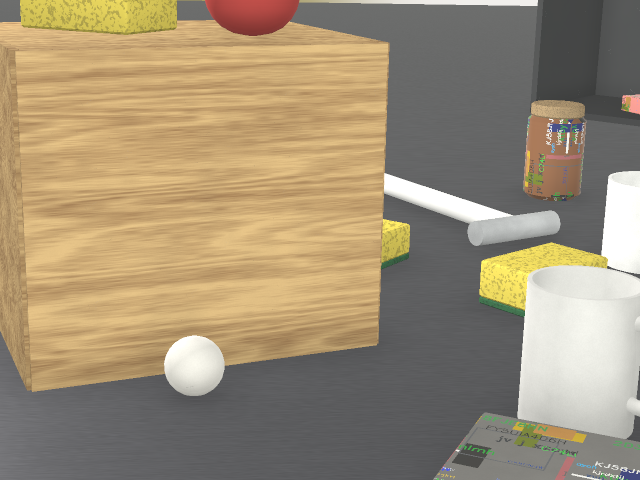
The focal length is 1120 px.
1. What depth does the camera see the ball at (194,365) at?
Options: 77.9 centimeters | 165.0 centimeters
77.9 centimeters
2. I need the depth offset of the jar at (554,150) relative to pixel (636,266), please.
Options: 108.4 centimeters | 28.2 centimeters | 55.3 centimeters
28.2 centimeters
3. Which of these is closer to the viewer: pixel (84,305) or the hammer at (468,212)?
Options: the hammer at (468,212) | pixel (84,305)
pixel (84,305)
